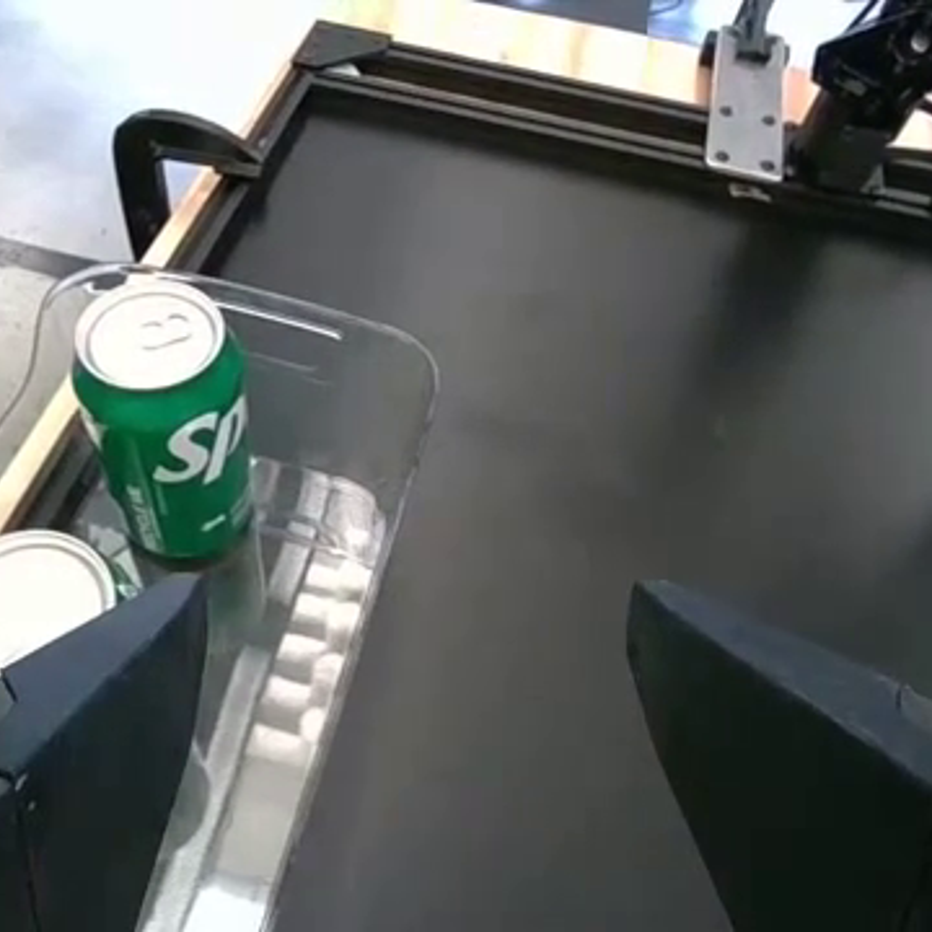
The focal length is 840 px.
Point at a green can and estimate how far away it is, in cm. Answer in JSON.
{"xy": [161, 358], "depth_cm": 30.3}
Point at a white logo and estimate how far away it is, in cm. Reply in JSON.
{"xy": [200, 456], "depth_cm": 32.5}
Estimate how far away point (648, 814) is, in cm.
34.6
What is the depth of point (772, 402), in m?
0.468
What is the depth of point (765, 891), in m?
0.078
